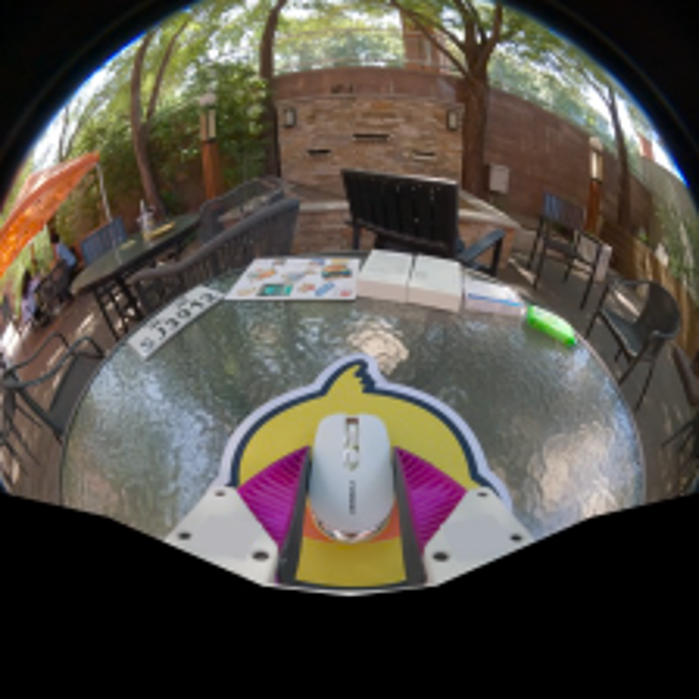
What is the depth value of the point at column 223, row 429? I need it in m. about 0.231m
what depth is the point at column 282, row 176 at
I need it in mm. about 3348mm
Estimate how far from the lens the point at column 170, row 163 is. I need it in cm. about 258.8cm
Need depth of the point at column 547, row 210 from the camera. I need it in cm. about 171.9cm
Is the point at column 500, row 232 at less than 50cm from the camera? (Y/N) N
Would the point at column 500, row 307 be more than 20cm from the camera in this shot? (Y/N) Y
